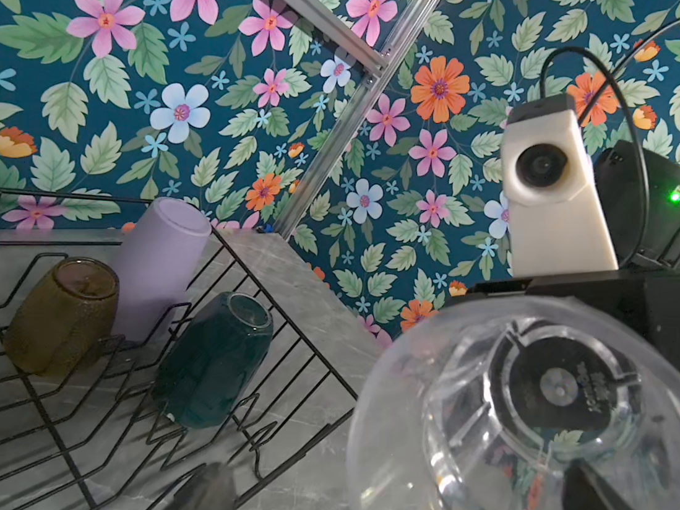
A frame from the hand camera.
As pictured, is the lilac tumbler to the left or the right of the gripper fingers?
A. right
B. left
B. left
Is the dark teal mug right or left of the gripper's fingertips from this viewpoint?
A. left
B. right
A. left
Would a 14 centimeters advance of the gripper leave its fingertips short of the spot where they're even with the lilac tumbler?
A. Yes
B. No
A. Yes
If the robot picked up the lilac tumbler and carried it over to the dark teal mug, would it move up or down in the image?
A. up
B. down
B. down
